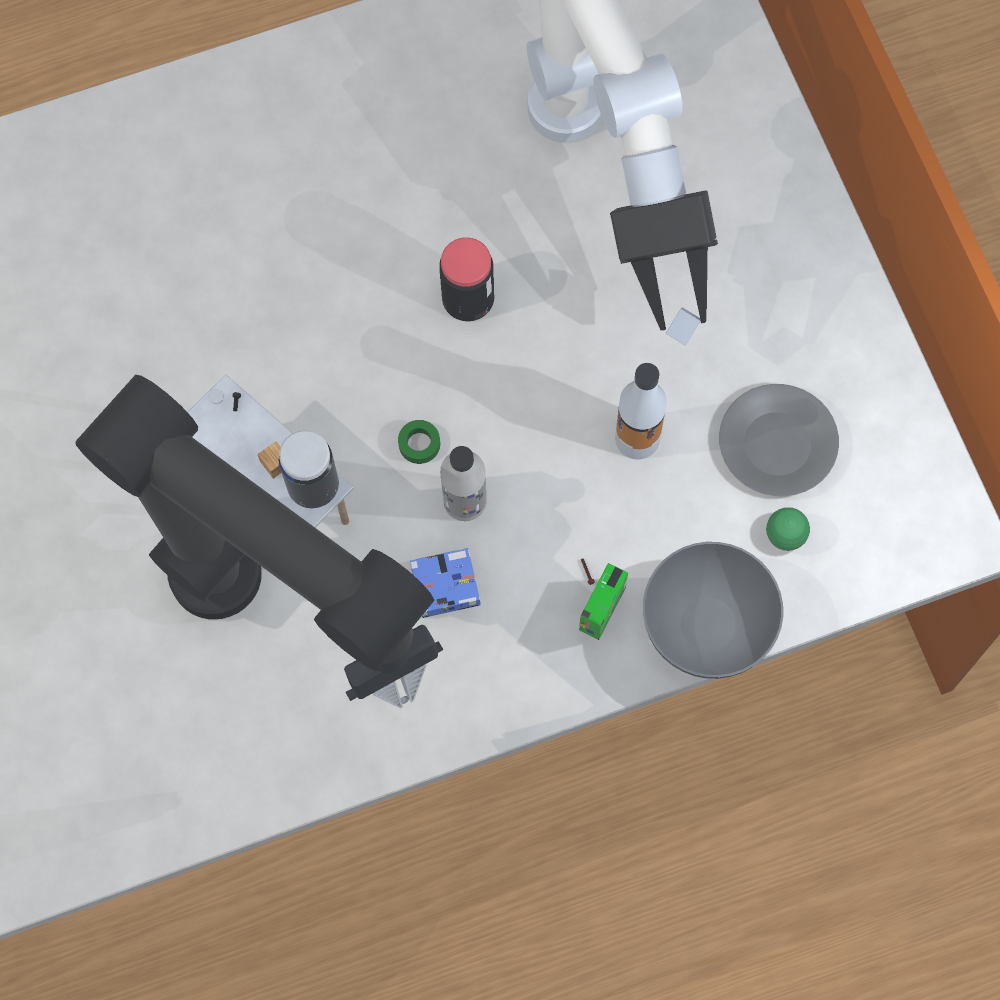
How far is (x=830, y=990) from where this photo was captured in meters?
3.334

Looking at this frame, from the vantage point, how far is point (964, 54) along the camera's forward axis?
12.672 feet

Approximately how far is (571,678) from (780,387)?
1.596 ft

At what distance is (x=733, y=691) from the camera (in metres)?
3.489

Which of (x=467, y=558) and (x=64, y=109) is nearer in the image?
(x=467, y=558)

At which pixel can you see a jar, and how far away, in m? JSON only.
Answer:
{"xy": [308, 469], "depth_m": 2.520}

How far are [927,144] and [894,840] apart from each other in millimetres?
1219

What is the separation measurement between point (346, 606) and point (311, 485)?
29.4cm

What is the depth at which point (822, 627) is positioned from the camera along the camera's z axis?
8.997 feet

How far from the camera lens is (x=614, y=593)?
2.684 meters

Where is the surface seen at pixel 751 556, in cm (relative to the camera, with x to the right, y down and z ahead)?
(32.1, 7.2, 269.4)

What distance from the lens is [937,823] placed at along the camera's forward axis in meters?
3.416

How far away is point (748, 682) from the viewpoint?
3.493m

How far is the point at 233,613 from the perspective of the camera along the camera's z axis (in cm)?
274.4

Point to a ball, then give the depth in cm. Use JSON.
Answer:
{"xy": [788, 529], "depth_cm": 272.7}

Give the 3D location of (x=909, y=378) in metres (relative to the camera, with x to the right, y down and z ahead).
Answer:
(0.553, -0.164, 2.851)

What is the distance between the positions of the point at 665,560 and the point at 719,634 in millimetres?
130

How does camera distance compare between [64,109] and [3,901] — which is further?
[64,109]

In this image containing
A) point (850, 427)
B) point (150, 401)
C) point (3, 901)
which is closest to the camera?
point (150, 401)
